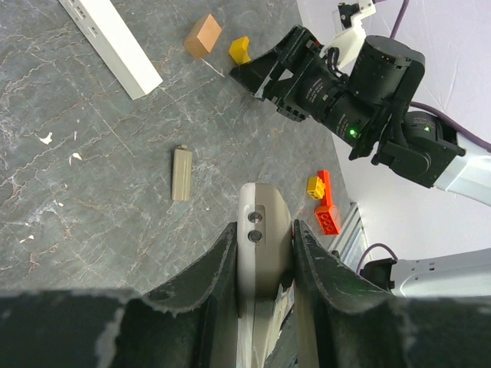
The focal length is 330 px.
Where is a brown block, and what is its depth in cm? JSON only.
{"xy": [199, 42], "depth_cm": 38.7}
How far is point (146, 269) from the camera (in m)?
0.32
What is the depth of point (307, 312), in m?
0.08
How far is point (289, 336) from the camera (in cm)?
51.2
